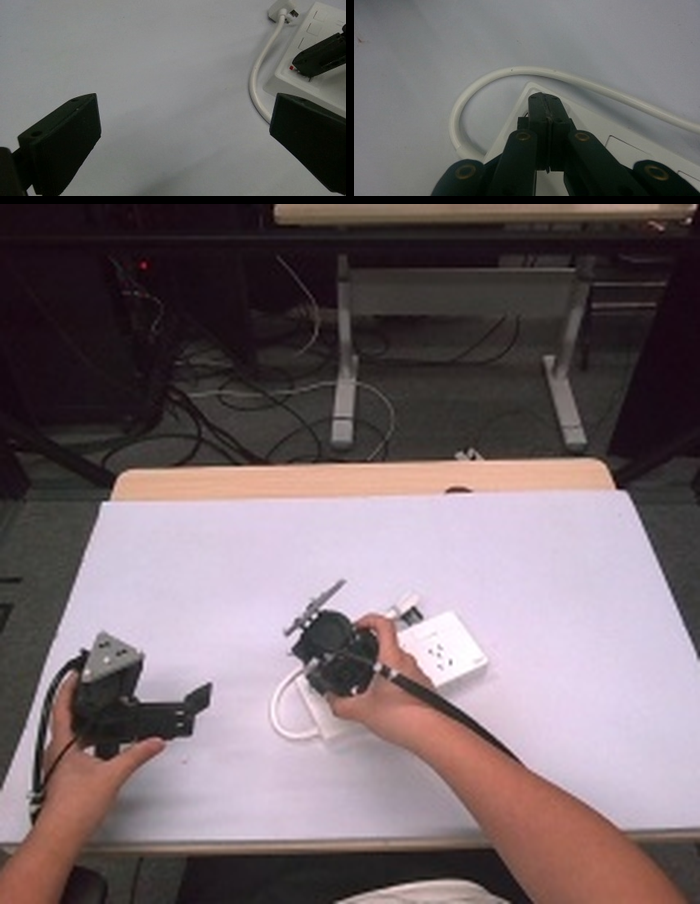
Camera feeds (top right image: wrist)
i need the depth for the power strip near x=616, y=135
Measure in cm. Approximately 11 cm
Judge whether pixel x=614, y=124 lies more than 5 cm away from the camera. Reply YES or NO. YES
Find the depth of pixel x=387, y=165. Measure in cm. Approximately 13 cm
